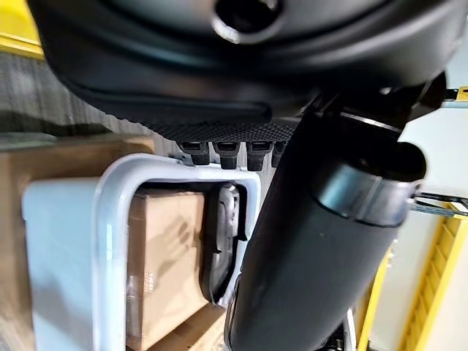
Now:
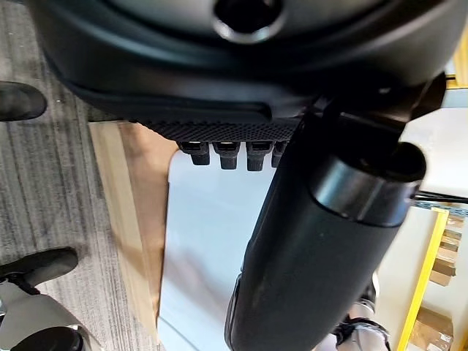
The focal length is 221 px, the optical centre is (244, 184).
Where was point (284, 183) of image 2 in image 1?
on the gripper
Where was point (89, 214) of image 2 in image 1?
out of view
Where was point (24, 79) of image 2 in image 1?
out of view
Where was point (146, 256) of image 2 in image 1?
[17, 301]
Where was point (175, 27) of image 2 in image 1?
on the gripper
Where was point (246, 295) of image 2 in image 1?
on the gripper
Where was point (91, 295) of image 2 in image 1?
out of view
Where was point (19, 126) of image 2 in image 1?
out of view
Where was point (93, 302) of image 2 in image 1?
out of view
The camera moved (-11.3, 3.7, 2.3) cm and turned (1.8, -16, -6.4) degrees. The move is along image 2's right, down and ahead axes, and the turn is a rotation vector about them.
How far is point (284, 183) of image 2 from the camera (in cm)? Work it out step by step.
In image 1: it moves with the camera, so can't triangulate
Depth by eye ~ 6.3 cm
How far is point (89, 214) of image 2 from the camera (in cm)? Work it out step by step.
In image 1: out of view, so can't triangulate
Depth by eye ~ 56.4 cm
